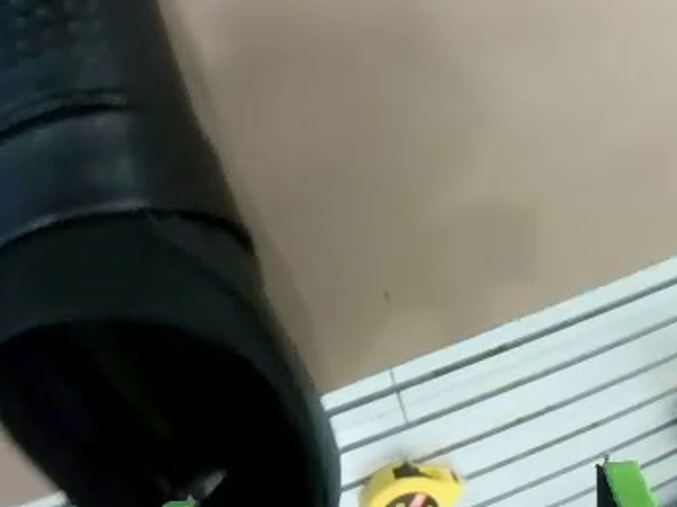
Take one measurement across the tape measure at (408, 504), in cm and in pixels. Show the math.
Actual size ~ 6.0 cm
Edge pixels: (359, 504), (451, 504)
Apparent size = 451 - 359 = 92 px
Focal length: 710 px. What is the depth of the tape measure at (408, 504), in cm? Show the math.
Distance = focal length * actual size / apparent size = 710 * 6.0 / 92 = 46.3 cm
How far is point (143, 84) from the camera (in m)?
0.142
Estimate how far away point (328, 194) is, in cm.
22.6
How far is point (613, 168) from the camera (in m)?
0.247
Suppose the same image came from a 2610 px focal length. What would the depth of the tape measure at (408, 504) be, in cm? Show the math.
Distance = focal length * actual size / apparent size = 2610 * 6.0 / 92 = 170.2 cm
